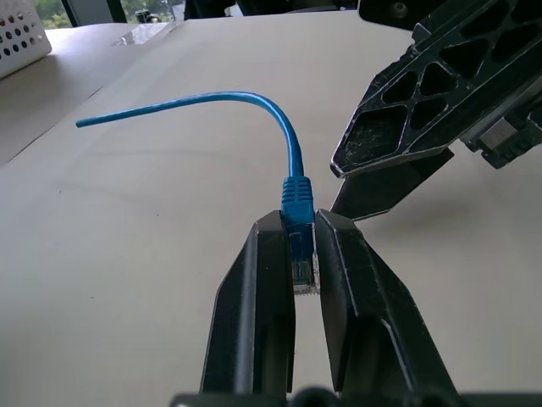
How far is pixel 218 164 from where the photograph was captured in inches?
9.07

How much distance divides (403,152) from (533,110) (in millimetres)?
38

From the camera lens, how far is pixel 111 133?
0.278m

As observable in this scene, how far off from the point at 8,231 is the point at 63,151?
3.47 inches

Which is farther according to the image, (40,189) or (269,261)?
(40,189)

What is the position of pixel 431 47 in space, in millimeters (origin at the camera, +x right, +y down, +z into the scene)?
(47, -46, 97)

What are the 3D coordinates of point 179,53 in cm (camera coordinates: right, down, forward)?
(-11.2, -18.7, 40.9)

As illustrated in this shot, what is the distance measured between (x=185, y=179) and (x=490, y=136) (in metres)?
0.171

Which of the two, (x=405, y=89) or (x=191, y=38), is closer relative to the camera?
(x=405, y=89)

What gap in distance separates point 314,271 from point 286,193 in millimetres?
25

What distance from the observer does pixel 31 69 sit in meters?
0.429

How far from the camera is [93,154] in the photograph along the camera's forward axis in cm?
25.6

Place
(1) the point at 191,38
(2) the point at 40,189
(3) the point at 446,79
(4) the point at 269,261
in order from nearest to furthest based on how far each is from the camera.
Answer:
(4) the point at 269,261 < (3) the point at 446,79 < (2) the point at 40,189 < (1) the point at 191,38

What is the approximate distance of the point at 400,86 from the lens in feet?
0.320

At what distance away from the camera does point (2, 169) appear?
0.256 meters

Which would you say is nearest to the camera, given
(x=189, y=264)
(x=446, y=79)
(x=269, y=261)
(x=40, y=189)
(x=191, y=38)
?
(x=269, y=261)

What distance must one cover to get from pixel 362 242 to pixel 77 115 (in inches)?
12.86

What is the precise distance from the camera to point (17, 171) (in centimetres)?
25.0

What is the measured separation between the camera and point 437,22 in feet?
0.345

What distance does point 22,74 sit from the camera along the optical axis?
0.419 m

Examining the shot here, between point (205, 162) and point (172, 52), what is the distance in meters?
0.259

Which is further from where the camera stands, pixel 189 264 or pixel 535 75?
pixel 189 264

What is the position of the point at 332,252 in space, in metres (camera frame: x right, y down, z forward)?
(0.014, 0.010, 0.074)
